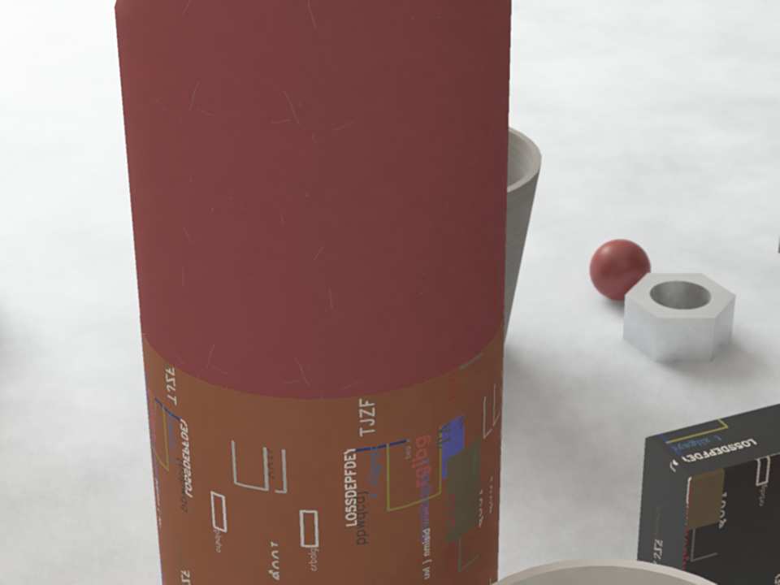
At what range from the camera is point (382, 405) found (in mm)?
399

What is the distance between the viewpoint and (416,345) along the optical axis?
0.396 metres

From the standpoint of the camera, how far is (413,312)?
1.284 ft

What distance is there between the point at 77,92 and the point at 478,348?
61.0 cm

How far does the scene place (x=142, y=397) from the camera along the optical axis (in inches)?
27.32

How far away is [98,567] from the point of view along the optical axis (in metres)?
0.598

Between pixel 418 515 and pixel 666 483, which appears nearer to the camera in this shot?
pixel 418 515

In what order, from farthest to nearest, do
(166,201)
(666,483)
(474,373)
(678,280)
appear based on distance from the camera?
(678,280)
(666,483)
(474,373)
(166,201)

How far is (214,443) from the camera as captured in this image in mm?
409

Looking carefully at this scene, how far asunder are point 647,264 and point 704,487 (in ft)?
0.832

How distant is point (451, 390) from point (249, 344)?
4.9 cm

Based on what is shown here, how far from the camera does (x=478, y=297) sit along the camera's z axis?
405 mm

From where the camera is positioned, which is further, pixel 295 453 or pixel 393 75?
pixel 295 453

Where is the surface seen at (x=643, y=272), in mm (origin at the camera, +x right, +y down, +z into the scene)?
(106, -8, 747)

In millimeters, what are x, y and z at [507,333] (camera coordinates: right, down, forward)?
(48, 17, 736)

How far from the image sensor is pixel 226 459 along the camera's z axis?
409 millimetres

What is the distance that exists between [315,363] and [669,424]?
1.016 ft
